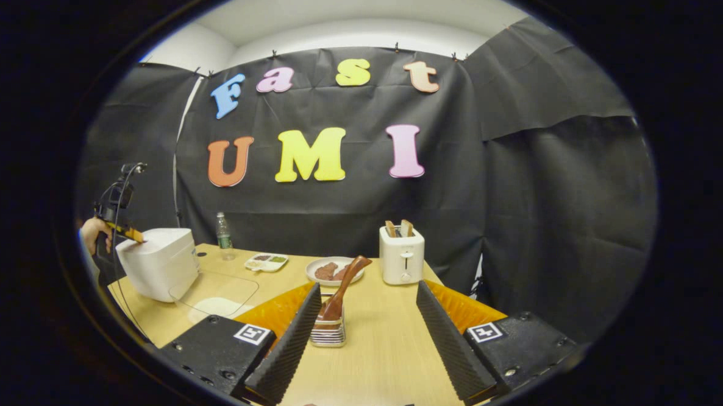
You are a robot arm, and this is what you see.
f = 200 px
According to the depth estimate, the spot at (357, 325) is 0.358 m from the camera.
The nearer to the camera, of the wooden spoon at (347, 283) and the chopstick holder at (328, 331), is the chopstick holder.
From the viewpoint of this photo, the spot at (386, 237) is 0.574 m away.
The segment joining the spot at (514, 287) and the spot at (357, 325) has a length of 0.757 m.
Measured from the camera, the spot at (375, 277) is 0.605 m away.
